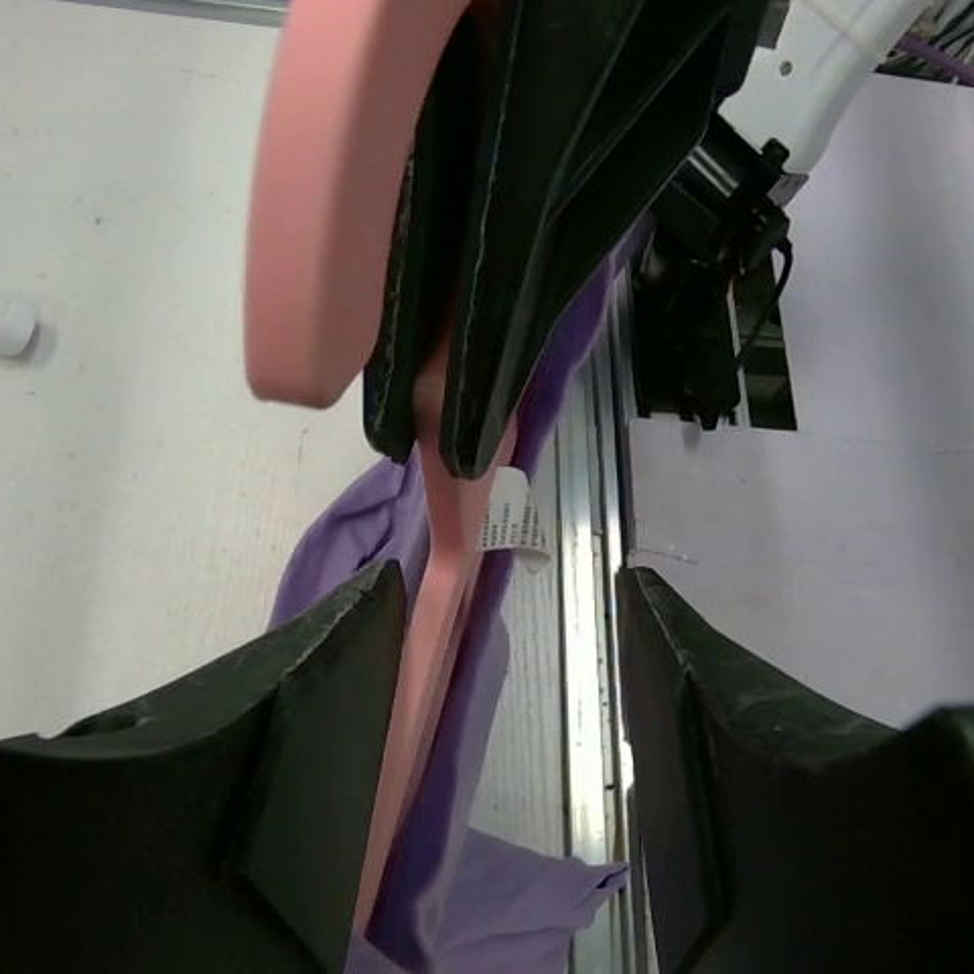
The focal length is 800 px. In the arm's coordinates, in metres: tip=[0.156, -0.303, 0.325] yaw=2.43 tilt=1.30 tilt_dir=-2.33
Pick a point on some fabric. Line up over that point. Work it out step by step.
Fabric: pixel (469, 903)
Spot straight below the gripper: (442, 753)
Error right in the image ≈ 0.016 m
Error up in the image ≈ -0.072 m
Image right, in the arm's axes = (cos(yaw), sin(yaw)) = (cos(2.43), sin(2.43)) = (-0.757, 0.653)
Image up, in the arm's axes = (-sin(yaw), cos(yaw)) = (-0.653, -0.757)
Move = error right × image right + error up × image up = 0.016 × (-0.757, 0.653) + (-0.072) × (-0.653, -0.757) = (0.035, 0.065) m
Goal = tip + move = (0.156, -0.303) + (0.035, 0.065) = (0.191, -0.238) m
Length of the move = √(0.035² + 0.065²) = 0.074 m
Already lined up (within 0.02 m)? 0.074 ≥ 0.02, so no
